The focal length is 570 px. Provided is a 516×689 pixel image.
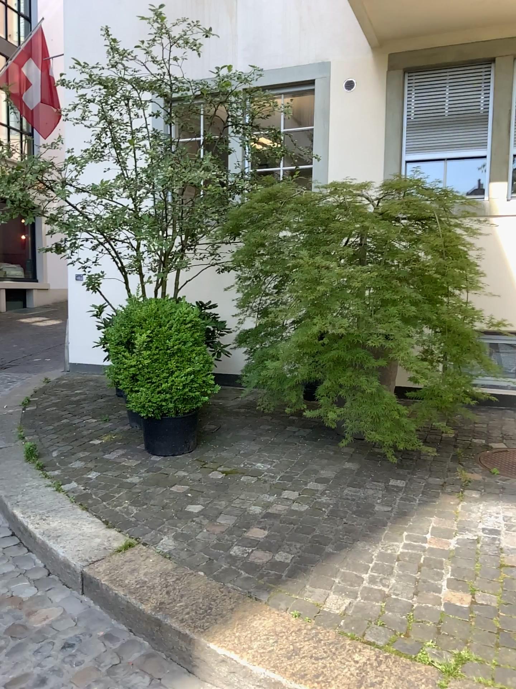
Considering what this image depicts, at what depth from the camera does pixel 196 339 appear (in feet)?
13.0

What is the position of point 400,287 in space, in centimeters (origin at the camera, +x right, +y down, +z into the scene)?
(88, -34, 356)

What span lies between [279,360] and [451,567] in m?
1.82

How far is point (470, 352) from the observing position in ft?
12.3

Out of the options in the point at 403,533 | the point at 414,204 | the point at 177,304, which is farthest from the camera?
the point at 177,304

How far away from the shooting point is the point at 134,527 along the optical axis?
2.83 meters

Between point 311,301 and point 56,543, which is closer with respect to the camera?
point 56,543

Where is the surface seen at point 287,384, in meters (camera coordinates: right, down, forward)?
(0.20, 0.30, 4.02)

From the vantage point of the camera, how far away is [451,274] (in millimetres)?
3623

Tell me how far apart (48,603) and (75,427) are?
221cm

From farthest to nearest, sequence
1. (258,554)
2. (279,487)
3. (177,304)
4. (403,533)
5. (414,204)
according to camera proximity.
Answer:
(177,304), (414,204), (279,487), (403,533), (258,554)

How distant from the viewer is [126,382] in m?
3.80

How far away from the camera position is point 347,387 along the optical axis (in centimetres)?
375

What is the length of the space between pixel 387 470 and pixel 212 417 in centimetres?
168

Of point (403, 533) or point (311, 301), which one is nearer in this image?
point (403, 533)

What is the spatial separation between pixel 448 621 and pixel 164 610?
1.06 m

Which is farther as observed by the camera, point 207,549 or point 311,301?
point 311,301

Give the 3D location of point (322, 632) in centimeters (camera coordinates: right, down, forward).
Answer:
(23, 103, 204)

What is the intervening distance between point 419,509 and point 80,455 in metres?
2.23

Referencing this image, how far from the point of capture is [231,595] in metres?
2.27

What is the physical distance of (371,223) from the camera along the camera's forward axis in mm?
3518

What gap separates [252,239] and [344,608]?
236 cm

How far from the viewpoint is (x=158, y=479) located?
3.47 meters
